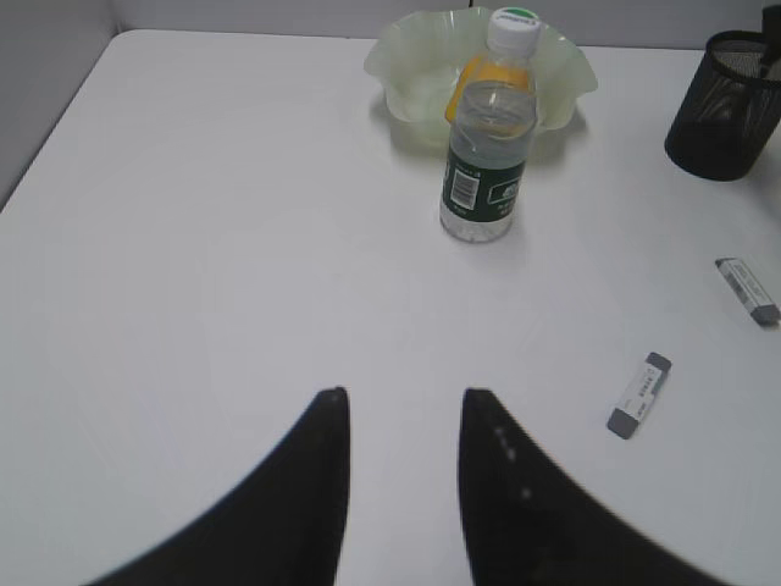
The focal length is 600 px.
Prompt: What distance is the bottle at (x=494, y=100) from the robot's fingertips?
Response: 319 millimetres in a straight line.

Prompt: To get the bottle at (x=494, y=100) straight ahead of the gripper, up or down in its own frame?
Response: Shift up.

